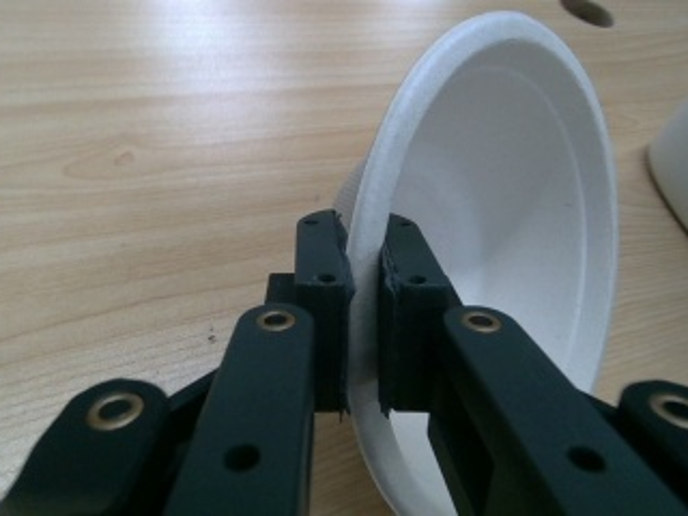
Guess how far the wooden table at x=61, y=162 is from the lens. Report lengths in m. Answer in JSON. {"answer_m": 0.184}
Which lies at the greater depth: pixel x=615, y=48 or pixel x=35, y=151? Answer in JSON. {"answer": "pixel x=615, y=48"}
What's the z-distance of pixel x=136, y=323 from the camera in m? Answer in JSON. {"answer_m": 0.155}
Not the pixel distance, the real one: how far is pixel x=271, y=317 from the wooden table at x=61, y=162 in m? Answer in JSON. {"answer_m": 0.156}
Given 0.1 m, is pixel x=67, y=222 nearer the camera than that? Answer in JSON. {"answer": false}
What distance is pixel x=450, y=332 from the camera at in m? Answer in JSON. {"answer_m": 0.075}
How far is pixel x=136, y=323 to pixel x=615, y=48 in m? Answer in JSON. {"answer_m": 0.401}
